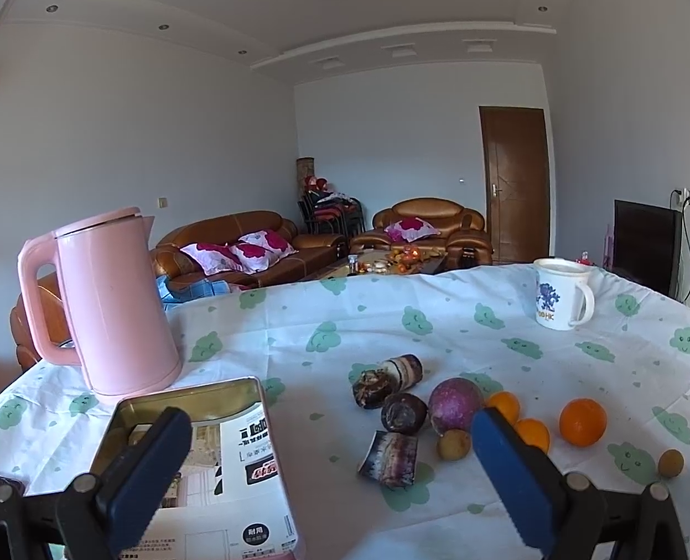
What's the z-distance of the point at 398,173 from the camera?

Approximately 4341 millimetres.

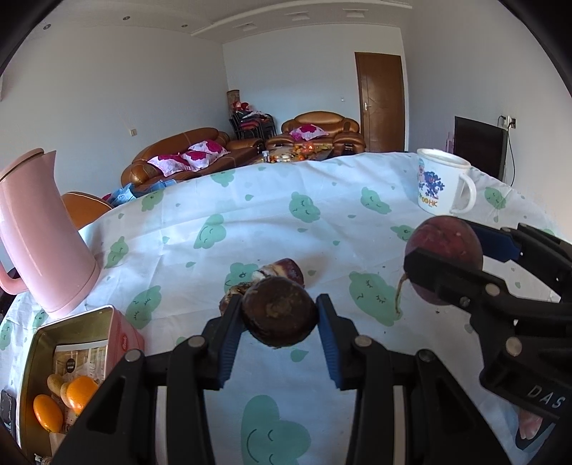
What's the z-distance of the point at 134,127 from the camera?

Approximately 2003 millimetres.

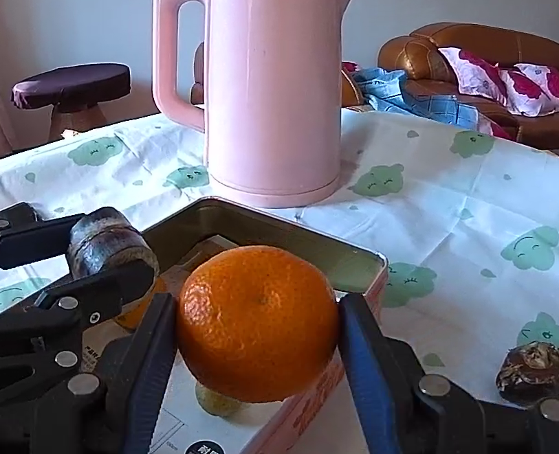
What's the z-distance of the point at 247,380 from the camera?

Approximately 104 millimetres.

